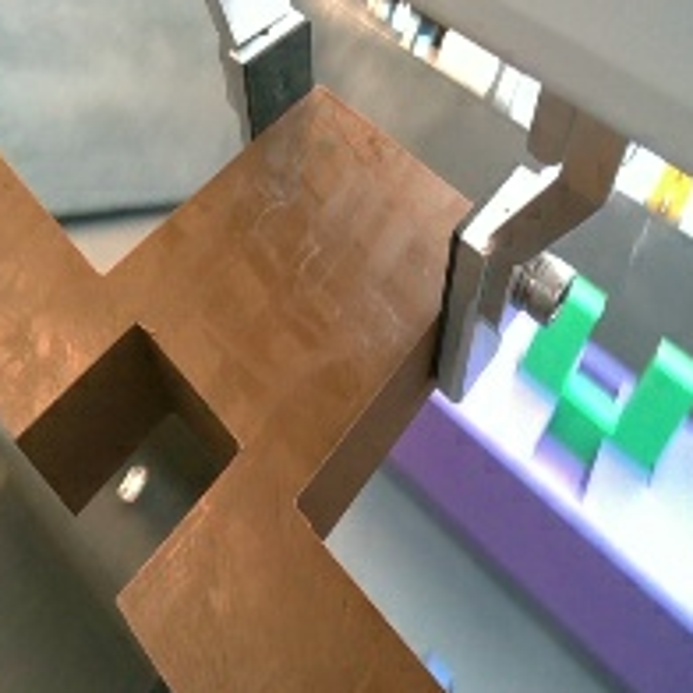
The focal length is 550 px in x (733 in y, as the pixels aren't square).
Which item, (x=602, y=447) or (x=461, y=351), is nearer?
(x=461, y=351)

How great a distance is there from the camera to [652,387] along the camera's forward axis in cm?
35.9

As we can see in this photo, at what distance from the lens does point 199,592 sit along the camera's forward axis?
9.5 centimetres

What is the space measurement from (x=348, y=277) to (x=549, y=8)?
0.216 ft

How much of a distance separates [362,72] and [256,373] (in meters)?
0.595

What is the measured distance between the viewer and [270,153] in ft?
0.475

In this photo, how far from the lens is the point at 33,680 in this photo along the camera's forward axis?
0.190 meters

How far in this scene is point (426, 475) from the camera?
1.122 ft

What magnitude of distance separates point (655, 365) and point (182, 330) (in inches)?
13.15

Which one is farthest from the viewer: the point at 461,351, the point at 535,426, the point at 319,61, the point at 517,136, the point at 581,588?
the point at 319,61

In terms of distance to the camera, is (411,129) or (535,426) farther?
(411,129)

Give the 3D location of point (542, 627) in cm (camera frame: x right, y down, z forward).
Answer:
(11.4, 12.3, 31.5)

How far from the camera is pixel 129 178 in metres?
0.438

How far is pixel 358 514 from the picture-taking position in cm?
31.7

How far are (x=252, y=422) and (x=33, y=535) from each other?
17.1 cm

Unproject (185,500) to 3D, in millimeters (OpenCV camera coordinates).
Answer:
(-79, 57, 266)

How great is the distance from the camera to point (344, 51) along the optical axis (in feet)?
2.180

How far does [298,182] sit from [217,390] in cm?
4.9

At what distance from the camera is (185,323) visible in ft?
0.397

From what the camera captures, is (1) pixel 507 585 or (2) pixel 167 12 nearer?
(1) pixel 507 585

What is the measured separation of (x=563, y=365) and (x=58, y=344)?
1.119 feet

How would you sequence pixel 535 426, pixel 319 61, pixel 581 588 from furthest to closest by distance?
pixel 319 61 > pixel 535 426 > pixel 581 588

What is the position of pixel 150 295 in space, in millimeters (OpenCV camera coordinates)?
(-44, -9, 124)
